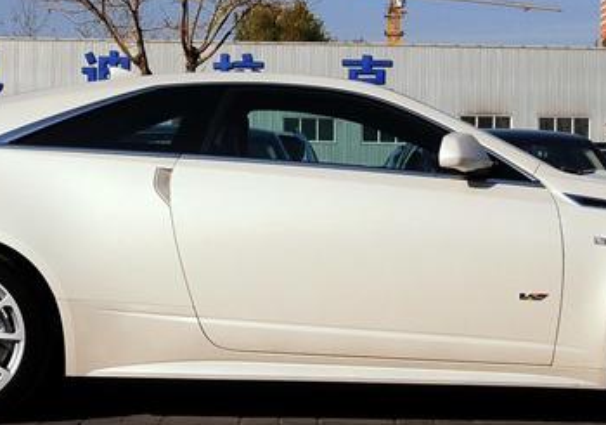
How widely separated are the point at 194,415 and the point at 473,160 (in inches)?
69.2

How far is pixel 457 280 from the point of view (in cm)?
613

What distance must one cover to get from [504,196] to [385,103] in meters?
0.70

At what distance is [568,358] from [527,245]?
1.68ft

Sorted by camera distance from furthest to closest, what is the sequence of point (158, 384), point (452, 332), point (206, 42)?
point (206, 42), point (158, 384), point (452, 332)

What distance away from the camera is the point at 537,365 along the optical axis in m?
6.18

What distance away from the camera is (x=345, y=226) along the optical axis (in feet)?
20.1

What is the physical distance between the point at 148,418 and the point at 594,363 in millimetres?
1997

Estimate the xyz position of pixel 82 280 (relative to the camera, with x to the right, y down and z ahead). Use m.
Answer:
(-0.94, 0.29, 6.18)

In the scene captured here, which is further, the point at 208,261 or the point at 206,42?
the point at 206,42

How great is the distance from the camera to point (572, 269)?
6.15 meters

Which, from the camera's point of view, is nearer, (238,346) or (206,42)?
(238,346)

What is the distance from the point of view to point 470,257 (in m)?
6.12

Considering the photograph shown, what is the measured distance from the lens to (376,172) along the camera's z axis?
247 inches

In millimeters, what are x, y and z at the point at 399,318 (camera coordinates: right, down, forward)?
(407, 447, 6135)

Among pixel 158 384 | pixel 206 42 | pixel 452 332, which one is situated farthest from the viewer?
pixel 206 42

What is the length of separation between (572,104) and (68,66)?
1552cm

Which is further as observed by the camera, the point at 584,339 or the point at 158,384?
the point at 158,384

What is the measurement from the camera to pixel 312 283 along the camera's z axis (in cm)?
614

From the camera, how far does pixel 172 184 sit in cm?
622

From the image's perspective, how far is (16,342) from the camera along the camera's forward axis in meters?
6.22

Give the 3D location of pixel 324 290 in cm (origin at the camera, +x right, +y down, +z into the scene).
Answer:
(9, 33, 614)

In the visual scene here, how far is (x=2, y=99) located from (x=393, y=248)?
1961 mm
